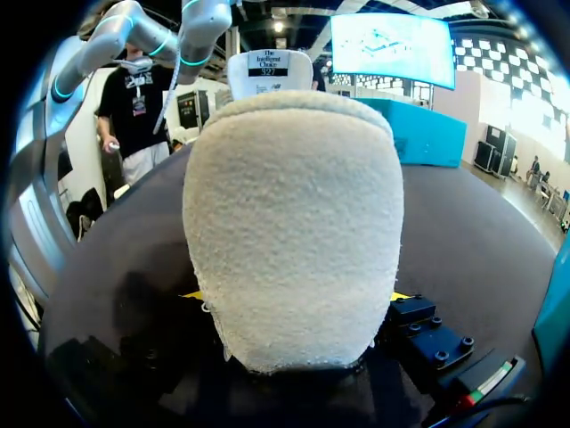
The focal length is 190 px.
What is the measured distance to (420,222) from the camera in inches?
7.61

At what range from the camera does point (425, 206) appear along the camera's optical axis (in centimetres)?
22.2

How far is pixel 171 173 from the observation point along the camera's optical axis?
0.387 metres

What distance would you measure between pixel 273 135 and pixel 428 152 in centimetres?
46.9

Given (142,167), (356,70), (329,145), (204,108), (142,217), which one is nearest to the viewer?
(329,145)

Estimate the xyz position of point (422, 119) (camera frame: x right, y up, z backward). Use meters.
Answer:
(0.275, 0.220, -0.301)

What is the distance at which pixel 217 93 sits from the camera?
98.35 inches

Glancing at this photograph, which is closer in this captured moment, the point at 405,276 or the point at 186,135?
the point at 405,276

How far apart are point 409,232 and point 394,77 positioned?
1532 millimetres

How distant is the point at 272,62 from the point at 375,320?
190 millimetres

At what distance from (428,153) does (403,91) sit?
4.834 m

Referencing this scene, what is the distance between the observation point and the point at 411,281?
13.0cm

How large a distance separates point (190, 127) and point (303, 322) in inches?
207.63

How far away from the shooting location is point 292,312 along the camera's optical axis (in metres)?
0.052

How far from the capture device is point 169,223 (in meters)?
0.209

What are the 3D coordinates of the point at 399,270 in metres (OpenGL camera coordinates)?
(0.088, -0.044, -0.140)

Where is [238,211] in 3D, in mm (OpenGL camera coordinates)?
(-16, 2, -48)

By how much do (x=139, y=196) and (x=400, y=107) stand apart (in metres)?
0.572

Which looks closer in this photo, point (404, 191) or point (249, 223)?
point (249, 223)

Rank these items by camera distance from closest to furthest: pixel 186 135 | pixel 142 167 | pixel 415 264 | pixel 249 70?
pixel 249 70 < pixel 415 264 < pixel 142 167 < pixel 186 135

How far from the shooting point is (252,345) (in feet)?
0.184

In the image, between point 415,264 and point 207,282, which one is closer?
point 207,282

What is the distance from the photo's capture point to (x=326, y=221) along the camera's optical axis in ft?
0.161
